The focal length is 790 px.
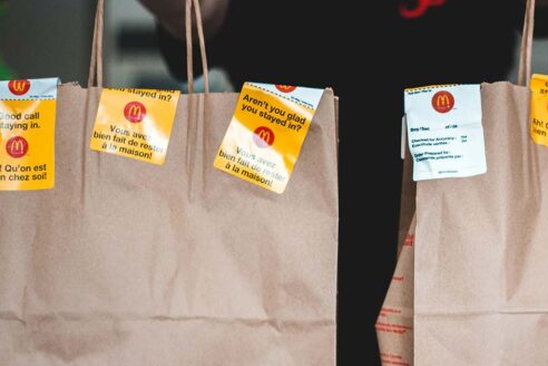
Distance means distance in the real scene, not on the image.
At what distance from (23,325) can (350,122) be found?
1.28 ft

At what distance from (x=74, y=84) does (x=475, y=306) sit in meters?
0.40

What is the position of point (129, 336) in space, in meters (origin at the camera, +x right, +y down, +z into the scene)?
(-0.12, 0.13, 0.68)

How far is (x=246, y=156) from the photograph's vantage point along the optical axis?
26.9 inches

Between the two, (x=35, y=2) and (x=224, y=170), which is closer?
(x=224, y=170)

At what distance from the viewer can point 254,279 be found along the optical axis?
26.6 inches

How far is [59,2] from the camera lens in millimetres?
2225

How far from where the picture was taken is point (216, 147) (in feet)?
2.28

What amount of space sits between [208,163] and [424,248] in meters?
0.20

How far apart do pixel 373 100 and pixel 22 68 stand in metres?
1.58

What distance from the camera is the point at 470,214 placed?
66 centimetres

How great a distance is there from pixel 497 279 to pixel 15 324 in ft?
1.35

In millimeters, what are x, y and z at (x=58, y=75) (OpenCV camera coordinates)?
(-559, -279, 2191)

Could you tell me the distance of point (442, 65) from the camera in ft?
2.87

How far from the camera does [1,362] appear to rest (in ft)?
2.29

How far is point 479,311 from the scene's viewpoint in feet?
2.11

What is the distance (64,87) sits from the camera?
72cm

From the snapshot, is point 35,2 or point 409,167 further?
point 35,2

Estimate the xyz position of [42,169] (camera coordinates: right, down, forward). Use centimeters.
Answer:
(-20, -1, 71)

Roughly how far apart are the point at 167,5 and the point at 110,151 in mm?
212

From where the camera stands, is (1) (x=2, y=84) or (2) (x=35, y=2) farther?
(2) (x=35, y=2)
